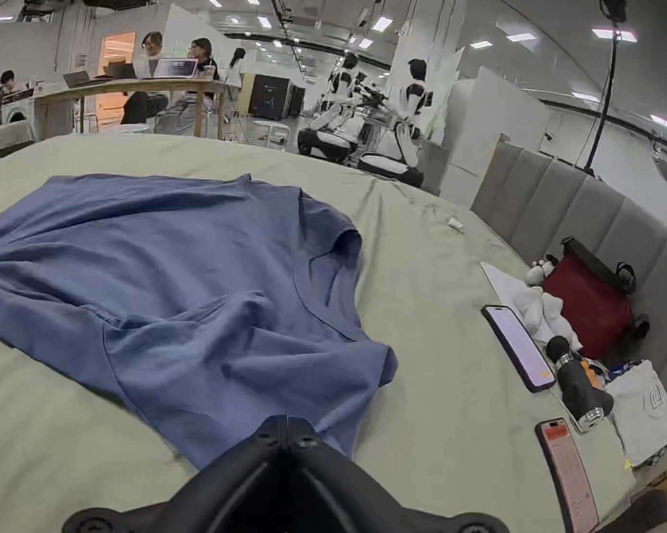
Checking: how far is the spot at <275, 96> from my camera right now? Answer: 659.0 centimeters
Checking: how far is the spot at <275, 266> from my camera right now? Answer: 30.2 centimeters
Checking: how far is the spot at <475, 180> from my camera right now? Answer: 282.0 centimeters
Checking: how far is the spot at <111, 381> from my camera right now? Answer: 13.5 centimeters
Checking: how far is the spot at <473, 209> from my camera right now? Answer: 109.0 centimeters
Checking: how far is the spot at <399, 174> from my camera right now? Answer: 273.5 centimeters
